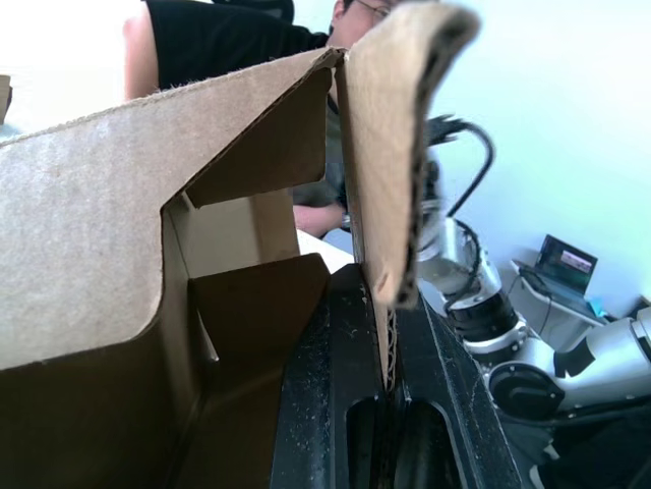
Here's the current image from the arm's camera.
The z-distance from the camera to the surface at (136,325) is 55 millimeters.
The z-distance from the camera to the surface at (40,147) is 64 millimeters.
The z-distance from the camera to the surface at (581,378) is 346 millimeters.
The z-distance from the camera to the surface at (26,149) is 64 millimeters.
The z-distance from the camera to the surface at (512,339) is 374 millimeters.
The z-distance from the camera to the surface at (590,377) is 342 millimeters.
